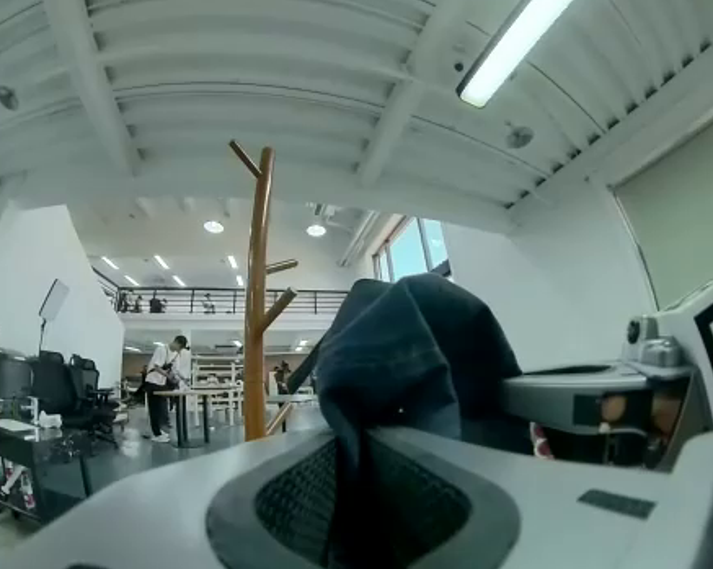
true distance the spot at (415,137) to the spot at (397,168):
35 cm.
the spot at (566,282) camera distance:
219 cm.
camera depth of the spot at (527,268):
263 cm.
the spot at (457,98) distance from lens:
127 cm.
sensor-to-spot at (322,114) distance:
157 cm.
